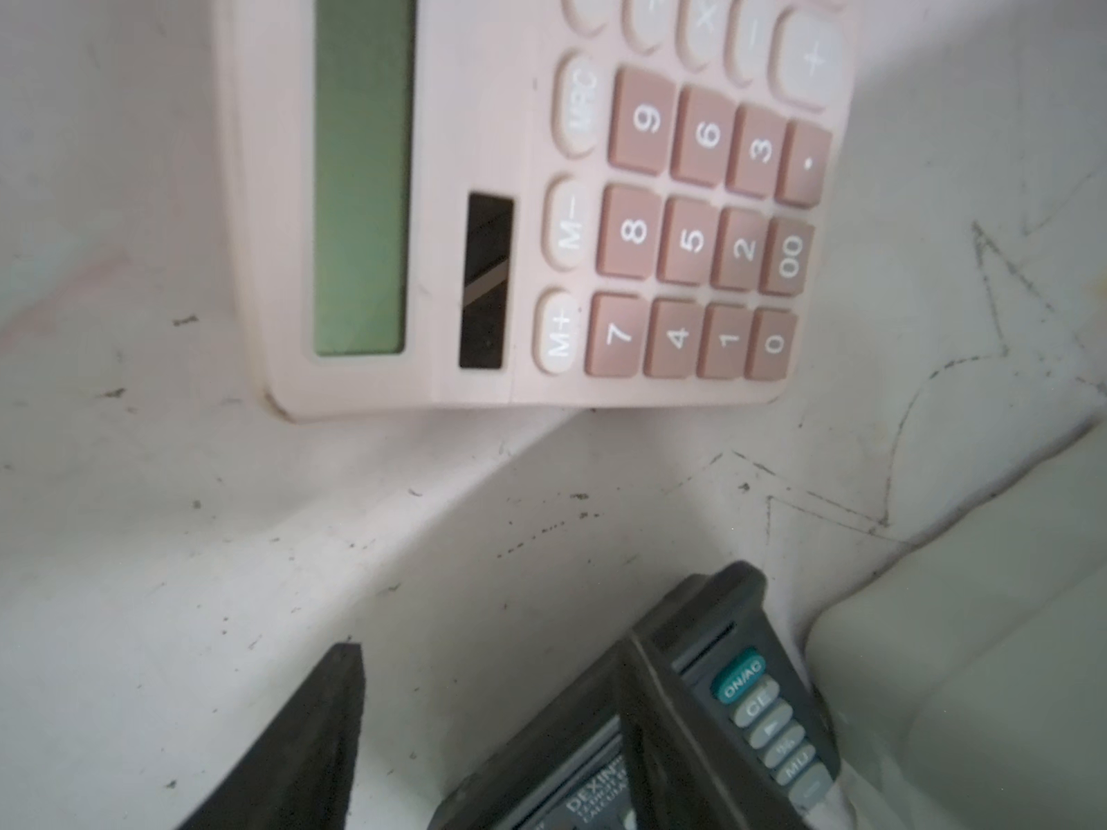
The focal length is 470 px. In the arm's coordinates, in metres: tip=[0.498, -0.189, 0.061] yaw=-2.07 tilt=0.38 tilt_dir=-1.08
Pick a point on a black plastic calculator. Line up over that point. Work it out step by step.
Black plastic calculator: at (770, 717)
Where the gripper would land: (460, 570)
Gap right in the picture ≈ 0.087 m
Gap up in the picture ≈ -0.040 m
Picture right, in the arm's axes = (cos(yaw), sin(yaw)) = (cos(-2.07), sin(-2.07)) = (-0.479, -0.878)
Picture up, in the arm's axes = (-sin(yaw), cos(yaw)) = (0.878, -0.479)
Move = gap right · picture right + gap up · picture up = 0.087 · (-0.479, -0.878) + (-0.040) · (0.878, -0.479) = (-0.077, -0.057) m
Goal = tip + move = (0.498, -0.189) + (-0.077, -0.057) = (0.421, -0.246) m
Length of the move = √((-0.077)² + (-0.057)²) = 0.096 m
Lined up before moving (within 0.02 m)? 0.096 ≥ 0.02, so no
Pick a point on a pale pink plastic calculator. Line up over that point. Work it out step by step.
Pale pink plastic calculator: at (552, 216)
Where the gripper would land: (460, 570)
Gap right in the picture ≈ 0.016 m
Gap up in the picture ≈ 0.086 m
Picture right, in the arm's axes = (cos(yaw), sin(yaw)) = (cos(-2.07), sin(-2.07)) = (-0.479, -0.878)
Picture up, in the arm's axes = (-sin(yaw), cos(yaw)) = (0.878, -0.479)
Move = gap right · picture right + gap up · picture up = 0.016 · (-0.479, -0.878) + 0.086 · (0.878, -0.479) = (0.068, -0.055) m
Goal = tip + move = (0.498, -0.189) + (0.068, -0.055) = (0.566, -0.244) m
Length of the move = √(0.068² + (-0.055)²) = 0.087 m
Lined up before moving (within 0.02 m)? 0.087 ≥ 0.02, so no
